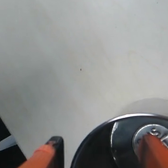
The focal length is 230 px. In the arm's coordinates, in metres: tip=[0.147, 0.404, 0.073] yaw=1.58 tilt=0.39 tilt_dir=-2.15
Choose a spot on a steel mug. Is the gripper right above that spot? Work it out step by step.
Steel mug: pixel (130, 161)
Going straight down, the gripper lands at: (132, 118)
Offset right in the picture ≈ 0.000 m
Offset up in the picture ≈ -0.037 m
Picture right, in the arm's axes = (cos(yaw), sin(yaw)) = (cos(1.58), sin(1.58)) = (-0.009, 1.000)
Picture up, in the arm's axes = (-sin(yaw), cos(yaw)) = (-1.000, -0.009)
Move = offset right * picture right + offset up * picture up = 0.000 * (-0.009, 1.000) + (-0.037) * (-1.000, -0.009) = (0.037, 0.000) m
New position = tip + move = (0.147, 0.404) + (0.037, 0.000) = (0.184, 0.404) m
Length of the move = sqrt(0.037^2 + 0.000^2) = 0.037 m
Lined up (within 0.02 m)? 0.037 >= 0.02, so no
